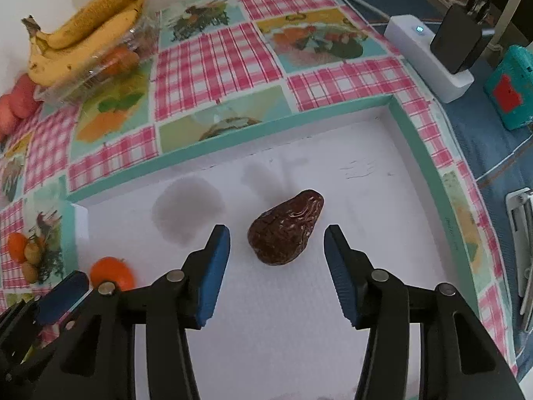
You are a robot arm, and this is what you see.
The width across the dark brown wrinkled avocado works out to 31 millimeters.
The camera sees the orange at a depth of 129 millimeters.
Physically, the dark brown wrinkled avocado is about 47 millimeters in length.
The distance between the camera and the dark brown wrinkled avocado comes out to 132 millimeters.
